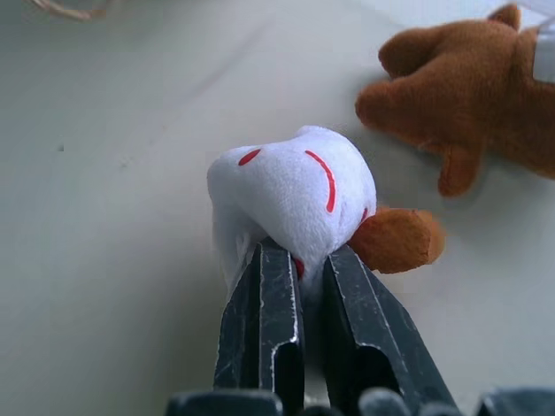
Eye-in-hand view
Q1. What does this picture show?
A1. A dark two-fingered gripper is at a soft white item with red marks on a pale surface, with a brown plush toy lying nearby.

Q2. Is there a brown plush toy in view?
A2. Yes, there is a brown plush toy in view.

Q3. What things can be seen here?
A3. Gripper, white soft item with red marks, brown plush toy, pale surface

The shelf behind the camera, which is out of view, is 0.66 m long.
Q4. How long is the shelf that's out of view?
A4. 0.66 m

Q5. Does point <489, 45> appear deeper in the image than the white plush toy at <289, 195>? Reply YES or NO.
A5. YES.

